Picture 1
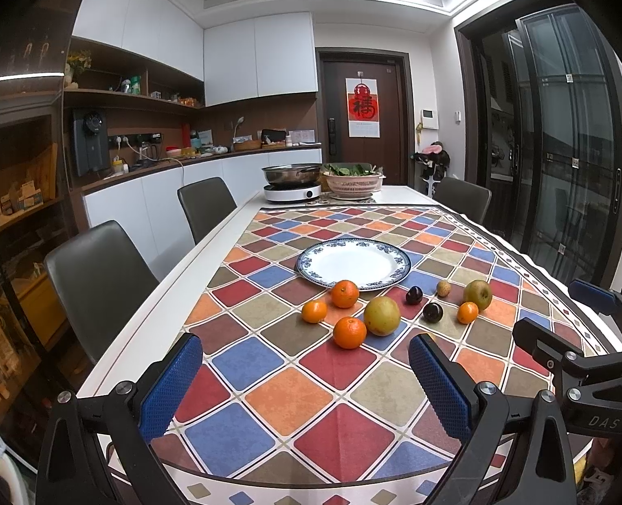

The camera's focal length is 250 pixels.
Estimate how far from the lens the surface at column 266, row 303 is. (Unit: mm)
Approximately 381 mm.
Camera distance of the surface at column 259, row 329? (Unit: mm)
Looks like 324 mm.
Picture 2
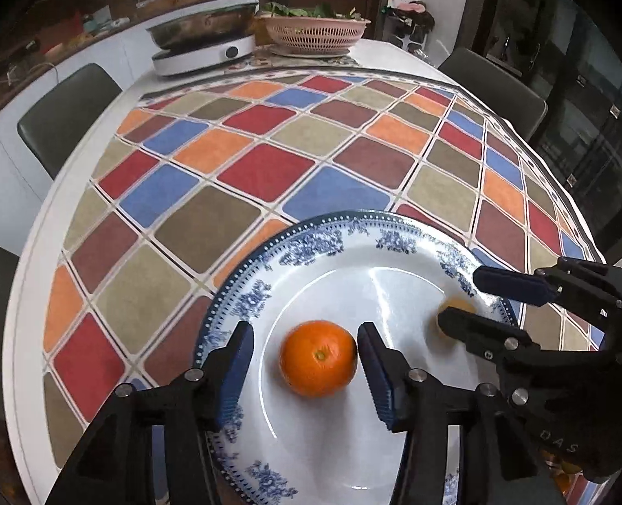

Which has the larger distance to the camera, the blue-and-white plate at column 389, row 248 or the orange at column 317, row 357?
The more distant is the blue-and-white plate.
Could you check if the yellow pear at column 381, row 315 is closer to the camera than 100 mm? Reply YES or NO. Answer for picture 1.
NO.
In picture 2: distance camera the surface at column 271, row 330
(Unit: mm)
Looks like 138 mm.
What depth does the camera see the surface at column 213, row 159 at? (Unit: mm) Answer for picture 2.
225 mm from the camera.
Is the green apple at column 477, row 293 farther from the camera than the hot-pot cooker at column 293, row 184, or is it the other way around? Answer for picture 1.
I'd go with the hot-pot cooker.
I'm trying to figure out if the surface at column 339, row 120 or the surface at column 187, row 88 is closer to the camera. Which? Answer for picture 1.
The surface at column 187, row 88 is closest.
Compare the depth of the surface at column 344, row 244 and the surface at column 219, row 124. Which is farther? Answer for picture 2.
The surface at column 219, row 124 lies farther out.
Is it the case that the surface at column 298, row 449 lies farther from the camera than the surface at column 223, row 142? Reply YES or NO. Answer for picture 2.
NO.
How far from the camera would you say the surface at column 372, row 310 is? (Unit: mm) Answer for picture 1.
It's about 291 mm away.
